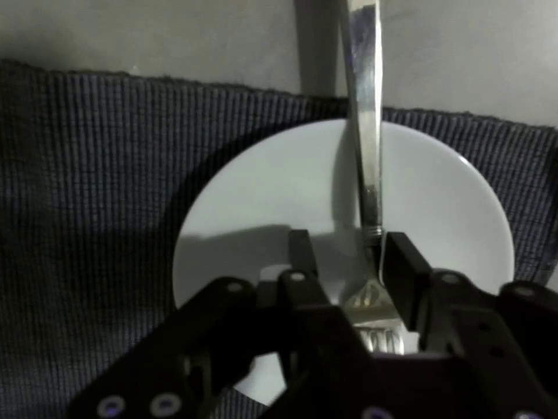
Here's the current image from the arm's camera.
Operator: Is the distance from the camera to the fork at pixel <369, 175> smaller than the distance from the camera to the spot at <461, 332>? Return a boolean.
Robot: false
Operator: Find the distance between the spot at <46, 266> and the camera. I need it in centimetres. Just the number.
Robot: 18.7
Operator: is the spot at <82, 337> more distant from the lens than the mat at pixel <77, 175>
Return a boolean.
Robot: true
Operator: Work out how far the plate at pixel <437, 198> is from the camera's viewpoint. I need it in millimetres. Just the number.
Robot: 161
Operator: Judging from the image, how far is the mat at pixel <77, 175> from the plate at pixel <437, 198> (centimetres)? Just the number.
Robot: 14.2
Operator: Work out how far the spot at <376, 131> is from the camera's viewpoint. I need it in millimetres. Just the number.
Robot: 151
